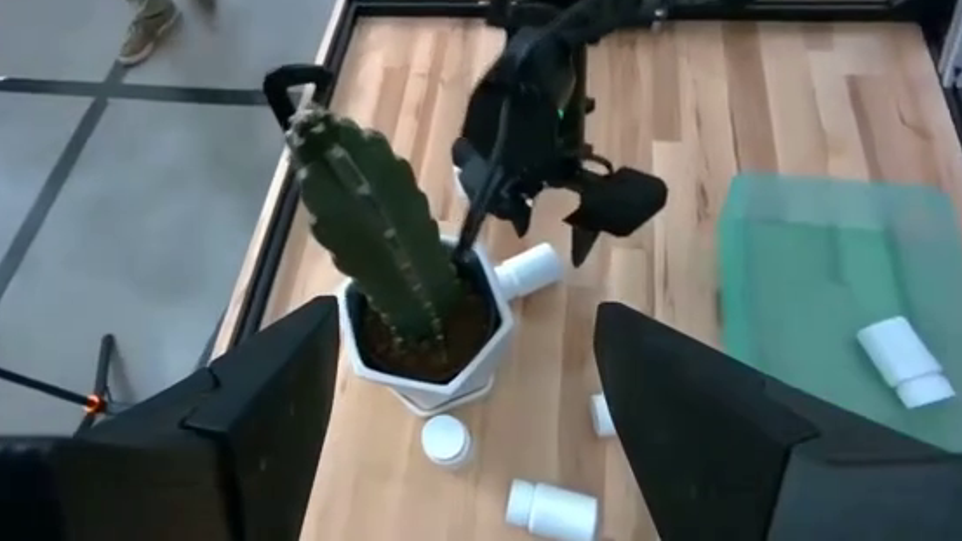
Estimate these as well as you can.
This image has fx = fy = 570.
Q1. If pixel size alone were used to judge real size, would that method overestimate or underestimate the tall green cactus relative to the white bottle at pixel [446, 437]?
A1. overestimate

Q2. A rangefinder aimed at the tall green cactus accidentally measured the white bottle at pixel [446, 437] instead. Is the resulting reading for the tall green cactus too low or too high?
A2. too high

